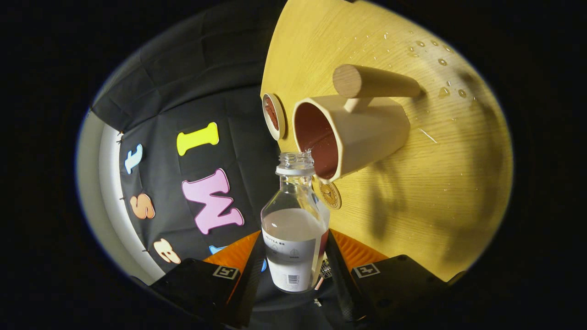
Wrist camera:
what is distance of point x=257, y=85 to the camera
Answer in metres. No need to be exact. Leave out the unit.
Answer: 0.89
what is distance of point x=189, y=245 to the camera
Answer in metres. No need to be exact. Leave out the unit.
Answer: 0.61
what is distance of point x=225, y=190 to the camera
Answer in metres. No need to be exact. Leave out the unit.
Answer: 0.72
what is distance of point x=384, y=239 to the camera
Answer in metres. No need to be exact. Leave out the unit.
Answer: 0.22
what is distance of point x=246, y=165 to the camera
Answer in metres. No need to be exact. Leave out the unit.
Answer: 0.77
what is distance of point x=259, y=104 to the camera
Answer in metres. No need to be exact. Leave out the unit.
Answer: 0.86
